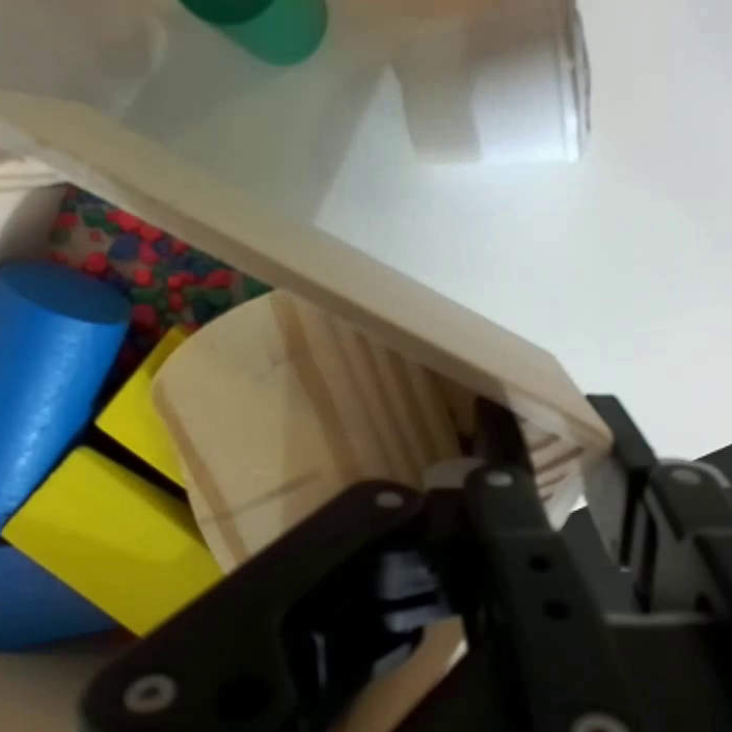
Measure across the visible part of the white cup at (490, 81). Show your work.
True size ≈ 4.7 cm
Edges: (401, 84), (588, 79)
Size in pixels = √((588 − 401)² + (84 − 79)²) = 187 px
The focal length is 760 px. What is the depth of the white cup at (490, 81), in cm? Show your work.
Depth = focal length × true size ÷ size in pixels = 760 × 4.7 ÷ 187 = 19.1 cm
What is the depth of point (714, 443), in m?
0.261
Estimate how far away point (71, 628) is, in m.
0.205
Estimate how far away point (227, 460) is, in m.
0.181
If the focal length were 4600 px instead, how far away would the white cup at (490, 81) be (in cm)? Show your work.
Depth = focal length × true size ÷ size in pixels = 4600 × 4.7 ÷ 187 = 115.6 cm
